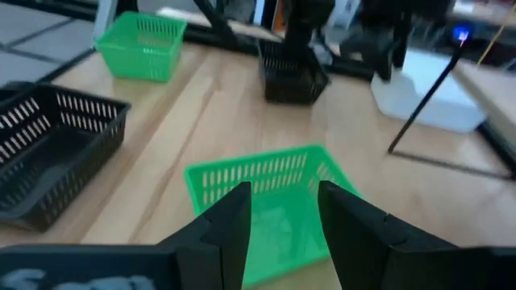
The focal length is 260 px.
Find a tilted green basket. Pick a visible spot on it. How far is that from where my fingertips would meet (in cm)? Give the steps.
Where the fingertips would meet: at (284, 190), depth ≈ 10.9 cm
Tilted green basket: at (274, 200), depth ≈ 29.4 cm
Ahead = object depth - fingertip depth = 29.4 - 10.9 = 18.5 cm
Right of the fingertips ≈ 0.7 cm
Down from the fingertips ≈ 4.3 cm
Total distance = √(ahead² + right² + down²) = √(18.5² + 0.7² + 4.3²) = 19.0 cm
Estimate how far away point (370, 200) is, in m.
0.319
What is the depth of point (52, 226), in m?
0.232
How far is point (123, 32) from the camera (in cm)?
46.4
